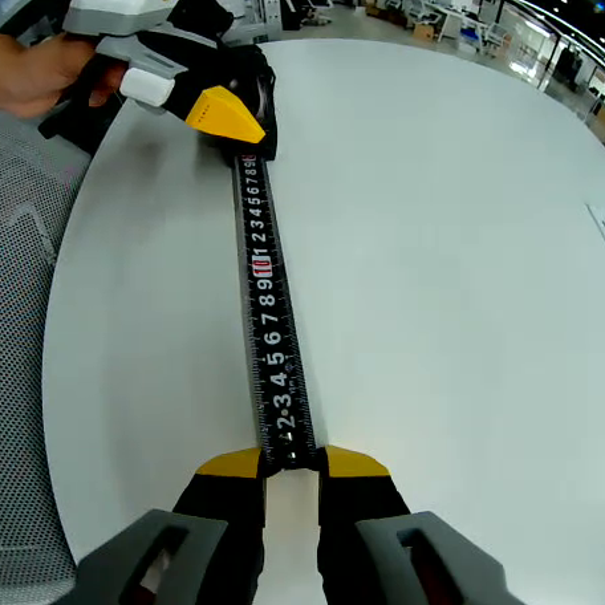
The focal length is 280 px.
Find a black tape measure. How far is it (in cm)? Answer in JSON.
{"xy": [277, 376], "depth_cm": 11.9}
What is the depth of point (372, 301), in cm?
14.8
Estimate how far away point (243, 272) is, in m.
0.143
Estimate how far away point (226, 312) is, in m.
0.151
